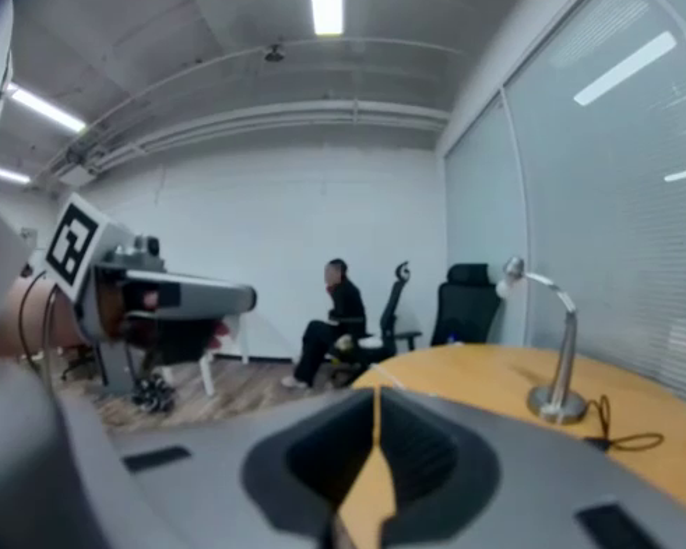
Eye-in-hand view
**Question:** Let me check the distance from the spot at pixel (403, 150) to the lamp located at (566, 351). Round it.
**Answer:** Looks like 2.6 metres.

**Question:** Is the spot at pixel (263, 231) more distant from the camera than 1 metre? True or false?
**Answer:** true

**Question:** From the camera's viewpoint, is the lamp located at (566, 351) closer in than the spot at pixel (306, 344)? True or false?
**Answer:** true

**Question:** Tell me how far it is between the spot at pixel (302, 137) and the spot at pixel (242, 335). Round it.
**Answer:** Best guess: 2.5 metres.

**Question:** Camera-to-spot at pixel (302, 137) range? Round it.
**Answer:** Looks like 2.4 metres.

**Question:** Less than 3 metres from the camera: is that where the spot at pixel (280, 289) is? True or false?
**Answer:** true

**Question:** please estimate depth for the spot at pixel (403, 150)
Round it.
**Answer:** 2.3 metres, roughly.

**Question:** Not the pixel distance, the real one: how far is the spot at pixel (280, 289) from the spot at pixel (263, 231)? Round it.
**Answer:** 0.7 metres or so.

